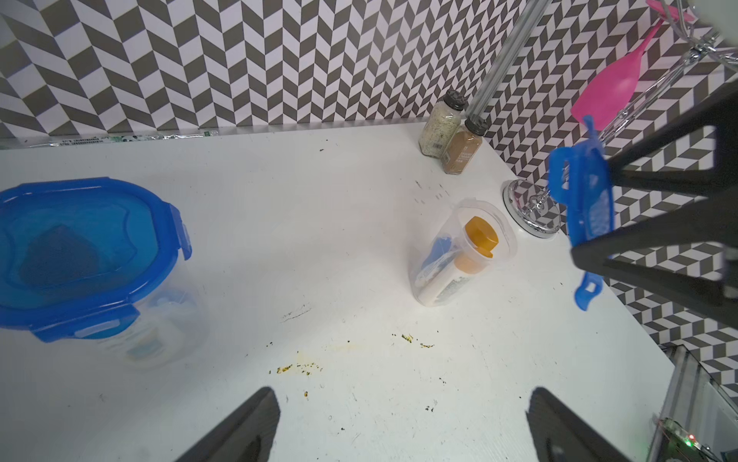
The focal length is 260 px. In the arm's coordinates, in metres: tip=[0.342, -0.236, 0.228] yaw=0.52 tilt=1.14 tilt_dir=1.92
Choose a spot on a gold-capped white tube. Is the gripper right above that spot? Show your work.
Gold-capped white tube: pixel (481, 237)
Going straight down, the gripper lands at: (318, 430)
Gap right in the picture ≈ 0.139 m
Gap up in the picture ≈ 0.168 m
Picture right, in the arm's axes = (cos(yaw), sin(yaw)) = (cos(0.52), sin(0.52)) = (0.868, 0.497)
Picture up, in the arm's axes = (-sin(yaw), cos(yaw)) = (-0.497, 0.868)
Move = gap right * picture right + gap up * picture up = 0.139 * (0.868, 0.497) + 0.168 * (-0.497, 0.868) = (0.037, 0.215) m
New position = tip + move = (0.342, -0.236) + (0.037, 0.215) = (0.379, -0.021) m
Length of the move = sqrt(0.037^2 + 0.215^2) = 0.218 m
Lined up (within 0.02 m)? 0.218 >= 0.02, so no
